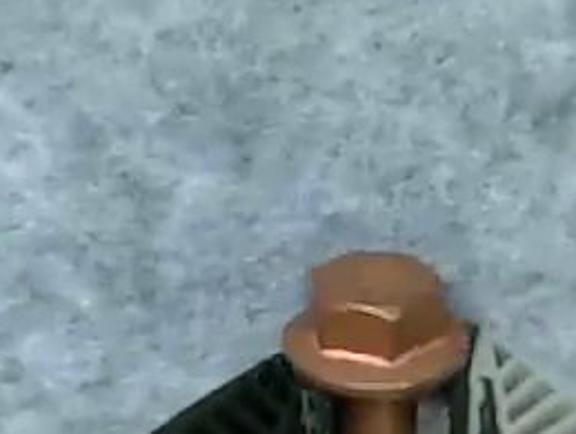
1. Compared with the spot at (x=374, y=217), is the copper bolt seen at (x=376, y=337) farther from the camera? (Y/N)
N
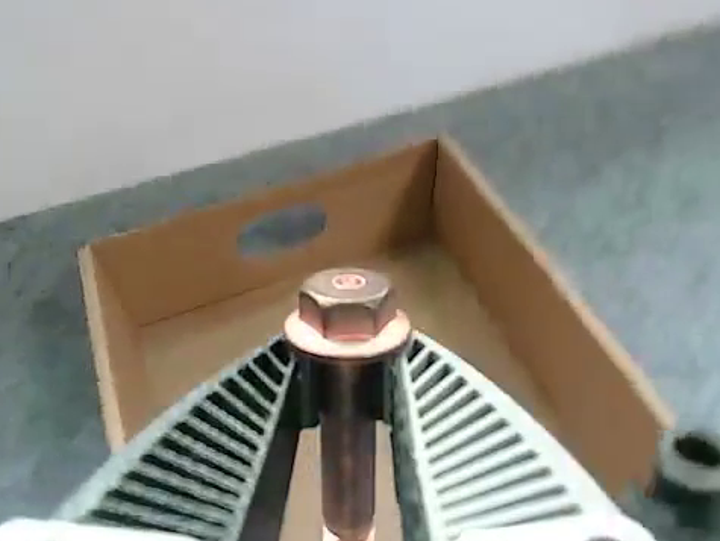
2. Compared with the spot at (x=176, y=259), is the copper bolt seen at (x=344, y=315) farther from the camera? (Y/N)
N
